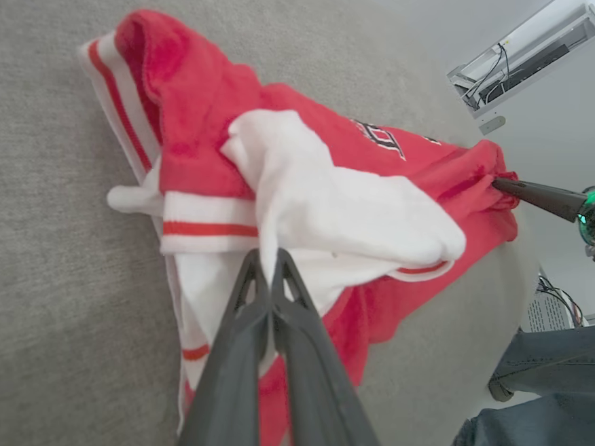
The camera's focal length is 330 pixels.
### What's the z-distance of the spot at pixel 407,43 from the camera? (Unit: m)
Depth: 0.435 m.

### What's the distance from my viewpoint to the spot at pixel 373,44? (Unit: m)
That's 0.351 m.

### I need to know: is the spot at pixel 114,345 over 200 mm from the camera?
No

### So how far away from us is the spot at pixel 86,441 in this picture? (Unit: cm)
Maybe 9.7 cm.

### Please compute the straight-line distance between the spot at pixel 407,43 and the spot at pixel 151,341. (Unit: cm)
Just about 46.4 cm.

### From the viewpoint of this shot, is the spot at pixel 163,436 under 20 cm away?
Yes

